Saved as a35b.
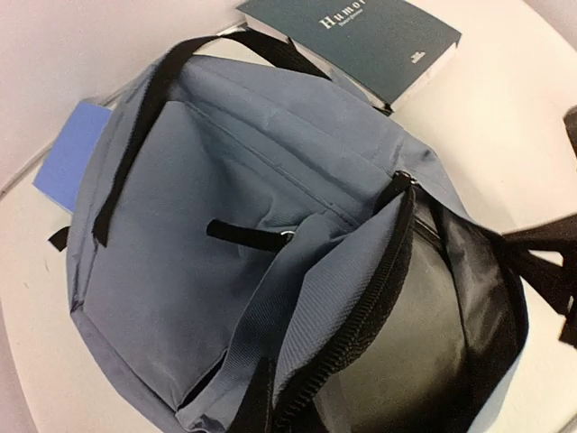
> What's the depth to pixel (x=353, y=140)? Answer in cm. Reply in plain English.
About 19.7 centimetres from the camera.
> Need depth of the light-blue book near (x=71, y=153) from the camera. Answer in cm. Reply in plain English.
Approximately 38.8 centimetres.
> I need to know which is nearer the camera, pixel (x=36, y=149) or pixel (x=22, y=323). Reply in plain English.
Pixel (x=22, y=323) is closest.
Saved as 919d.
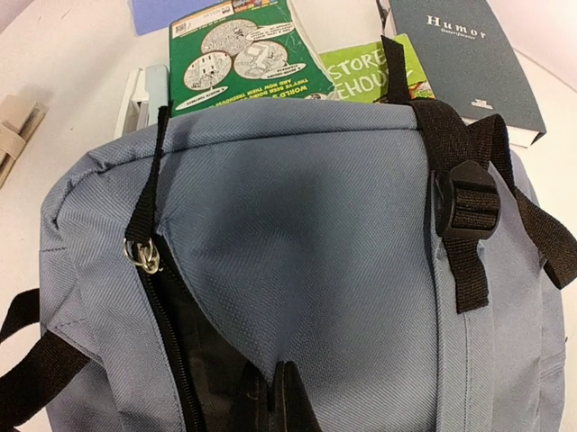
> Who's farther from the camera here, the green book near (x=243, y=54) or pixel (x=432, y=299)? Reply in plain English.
It would be the green book near (x=243, y=54).
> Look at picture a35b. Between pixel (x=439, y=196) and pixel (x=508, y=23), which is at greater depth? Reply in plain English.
That would be pixel (x=508, y=23).
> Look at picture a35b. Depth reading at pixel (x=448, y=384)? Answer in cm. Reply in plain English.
Depth: 21.3 centimetres.
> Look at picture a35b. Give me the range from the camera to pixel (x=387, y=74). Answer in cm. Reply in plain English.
About 31.5 centimetres.
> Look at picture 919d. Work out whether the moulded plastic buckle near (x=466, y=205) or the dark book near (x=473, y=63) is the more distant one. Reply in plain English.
I think the dark book.
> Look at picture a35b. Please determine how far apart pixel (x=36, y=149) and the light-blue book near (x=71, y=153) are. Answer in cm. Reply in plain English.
About 15.4 centimetres, straight-line.
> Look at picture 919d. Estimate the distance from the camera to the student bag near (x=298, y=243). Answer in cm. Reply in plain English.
The depth is 11.4 centimetres.
